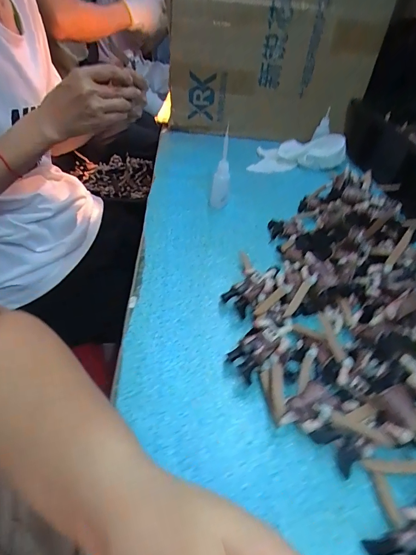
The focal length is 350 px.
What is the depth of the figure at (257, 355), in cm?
31.5
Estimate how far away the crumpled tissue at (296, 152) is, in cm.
64.4
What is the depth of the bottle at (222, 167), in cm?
49.8
